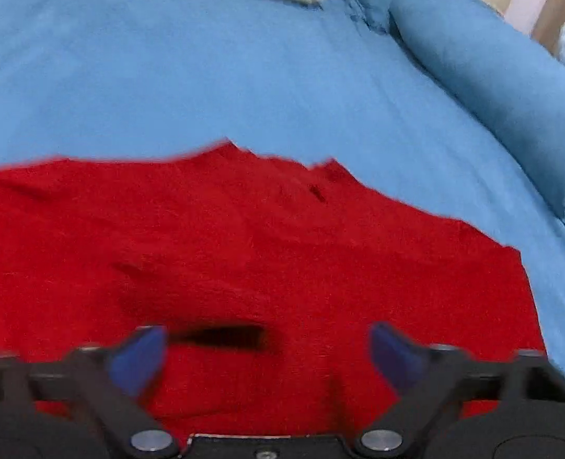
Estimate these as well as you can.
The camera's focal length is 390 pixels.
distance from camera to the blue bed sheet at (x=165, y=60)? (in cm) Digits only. 43.0
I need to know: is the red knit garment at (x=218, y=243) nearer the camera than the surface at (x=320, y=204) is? yes
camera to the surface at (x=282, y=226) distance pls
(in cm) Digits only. 26.0
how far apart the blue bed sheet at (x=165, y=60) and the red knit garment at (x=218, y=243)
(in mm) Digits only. 311
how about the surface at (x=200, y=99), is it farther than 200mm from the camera yes
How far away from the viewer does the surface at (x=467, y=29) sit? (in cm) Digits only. 61.4
